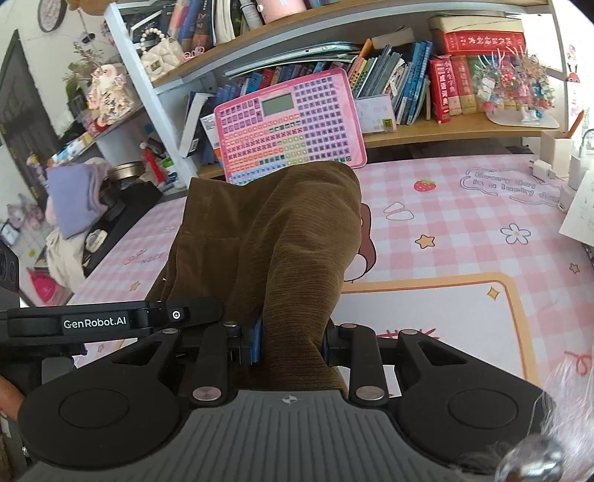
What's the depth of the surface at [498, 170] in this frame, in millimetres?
Close to 359 millimetres.

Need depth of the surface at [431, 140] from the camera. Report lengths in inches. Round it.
Roughly 18 inches from the viewpoint.

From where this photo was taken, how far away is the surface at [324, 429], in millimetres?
The camera is 46 millimetres from the surface at [324, 429].

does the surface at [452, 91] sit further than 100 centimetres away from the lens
no

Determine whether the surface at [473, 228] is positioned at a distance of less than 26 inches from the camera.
yes

